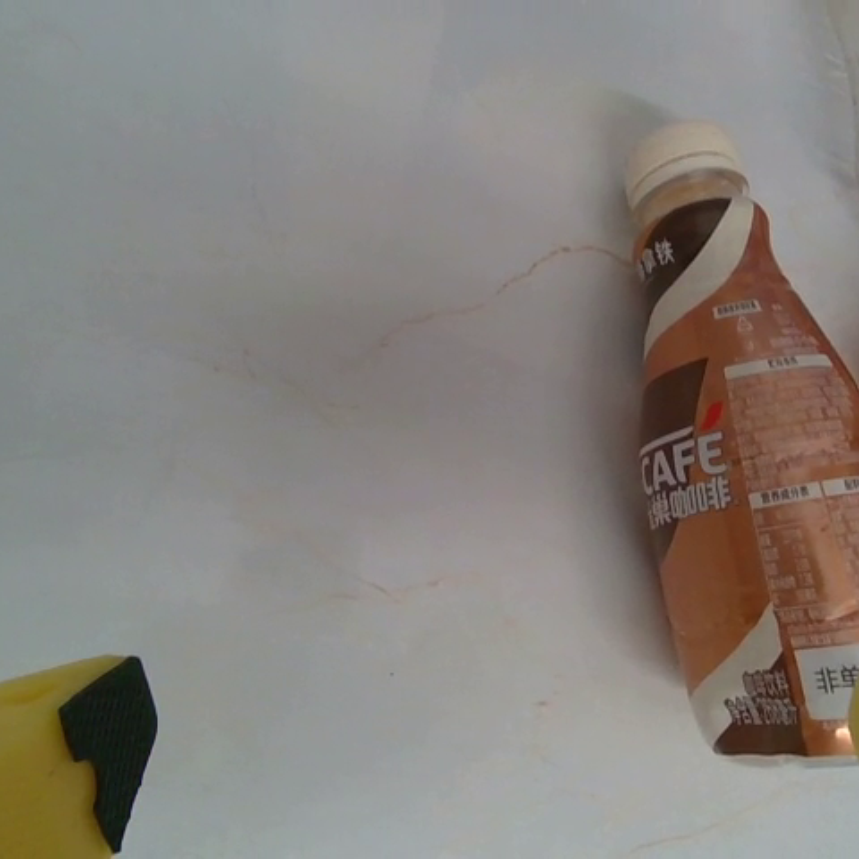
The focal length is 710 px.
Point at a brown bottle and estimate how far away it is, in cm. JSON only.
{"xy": [791, 564], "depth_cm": 14.5}
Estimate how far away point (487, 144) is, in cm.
21.0
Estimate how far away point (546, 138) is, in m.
0.22
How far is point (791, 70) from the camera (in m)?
0.25
